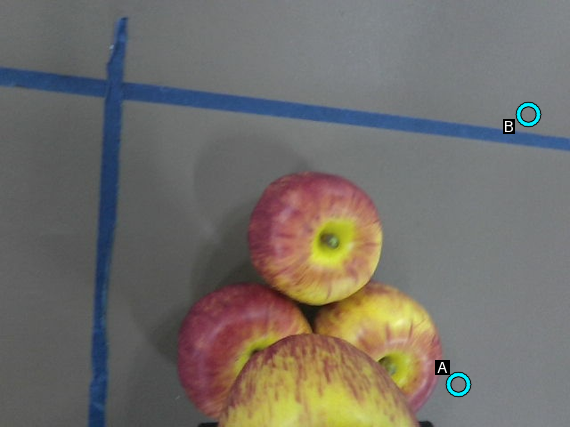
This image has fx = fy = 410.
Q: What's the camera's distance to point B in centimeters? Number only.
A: 30.1
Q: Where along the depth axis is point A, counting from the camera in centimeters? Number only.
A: 30.3
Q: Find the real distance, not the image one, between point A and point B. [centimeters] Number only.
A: 20.5
